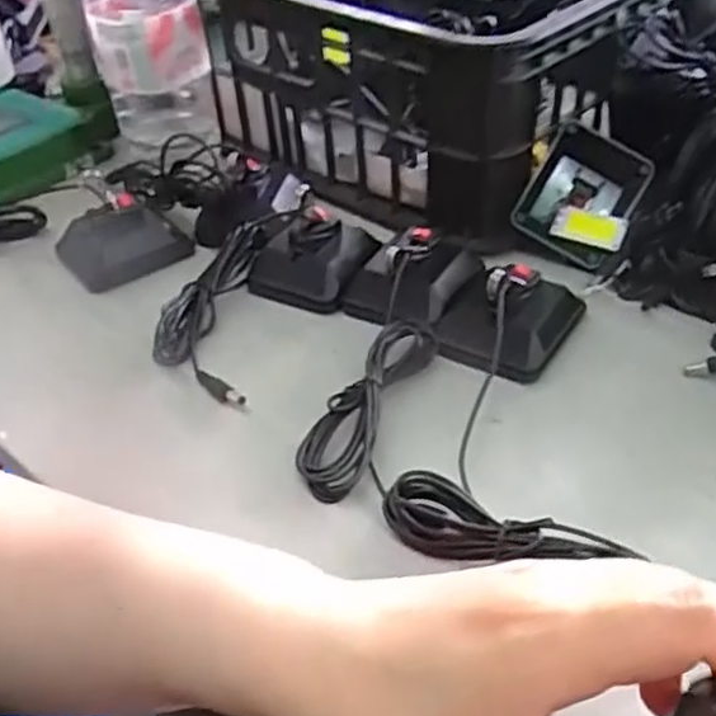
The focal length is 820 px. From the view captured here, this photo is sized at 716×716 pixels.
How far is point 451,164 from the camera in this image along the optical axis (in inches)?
22.92

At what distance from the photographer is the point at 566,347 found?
0.480 m

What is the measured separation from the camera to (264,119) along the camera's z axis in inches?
27.28

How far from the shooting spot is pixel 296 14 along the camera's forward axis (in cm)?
61.1

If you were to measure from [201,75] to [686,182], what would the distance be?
0.351 meters

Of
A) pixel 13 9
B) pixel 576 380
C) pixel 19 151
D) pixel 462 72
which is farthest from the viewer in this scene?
pixel 13 9

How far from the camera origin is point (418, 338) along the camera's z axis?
48.0 cm

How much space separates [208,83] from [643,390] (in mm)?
397

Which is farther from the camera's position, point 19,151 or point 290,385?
point 19,151

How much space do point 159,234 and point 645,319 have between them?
1.087 feet

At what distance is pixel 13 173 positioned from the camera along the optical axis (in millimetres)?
662

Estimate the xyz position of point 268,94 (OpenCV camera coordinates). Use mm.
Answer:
(-69, -203, 667)

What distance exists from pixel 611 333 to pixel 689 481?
122 millimetres

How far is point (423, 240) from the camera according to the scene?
1.694ft

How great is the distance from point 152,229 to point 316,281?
0.452 ft

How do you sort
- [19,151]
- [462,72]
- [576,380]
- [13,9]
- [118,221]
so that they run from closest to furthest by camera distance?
[576,380] → [462,72] → [118,221] → [19,151] → [13,9]

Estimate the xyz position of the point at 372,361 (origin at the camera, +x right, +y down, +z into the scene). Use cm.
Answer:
(0.8, 0.3, 45.7)

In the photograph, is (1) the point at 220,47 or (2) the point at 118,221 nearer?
(2) the point at 118,221

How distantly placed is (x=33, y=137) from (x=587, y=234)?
43.0cm

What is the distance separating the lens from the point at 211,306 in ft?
1.721

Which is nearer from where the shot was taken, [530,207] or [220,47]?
[530,207]

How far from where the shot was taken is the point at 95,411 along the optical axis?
19.20 inches

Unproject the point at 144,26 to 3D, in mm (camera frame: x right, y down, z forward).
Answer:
(-142, -218, 575)
